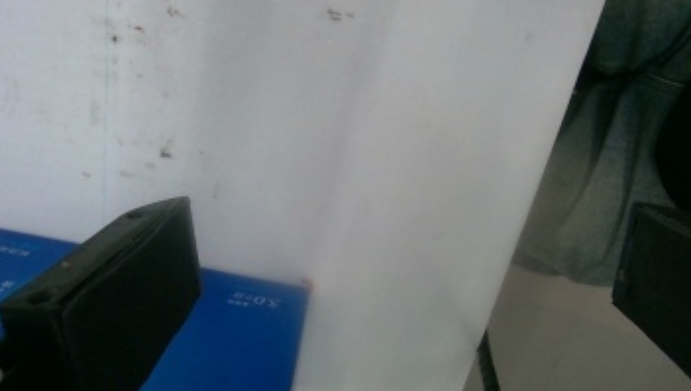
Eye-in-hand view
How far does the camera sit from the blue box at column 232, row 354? About 9 inches.
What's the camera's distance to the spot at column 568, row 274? 18 inches from the camera.
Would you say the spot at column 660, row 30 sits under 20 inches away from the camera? yes
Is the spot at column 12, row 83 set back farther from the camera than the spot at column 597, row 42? no
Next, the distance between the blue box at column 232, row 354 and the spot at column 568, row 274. About 15 inches apart.
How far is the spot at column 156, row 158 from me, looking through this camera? Its depth is about 11 inches.
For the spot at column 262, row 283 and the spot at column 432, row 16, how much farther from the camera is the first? Roughly 2 inches.
